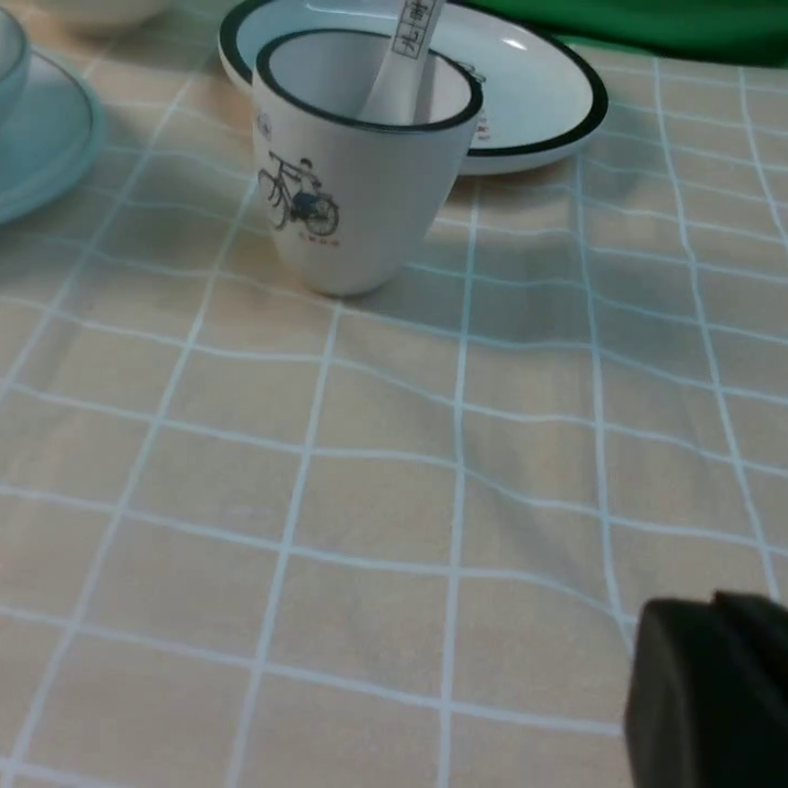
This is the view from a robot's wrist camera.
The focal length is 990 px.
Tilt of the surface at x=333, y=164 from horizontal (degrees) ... 83
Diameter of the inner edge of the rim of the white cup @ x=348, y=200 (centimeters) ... 7.1
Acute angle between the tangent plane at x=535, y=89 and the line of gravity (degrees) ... 70
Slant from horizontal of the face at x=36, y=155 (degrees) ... 7
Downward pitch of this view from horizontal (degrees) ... 41
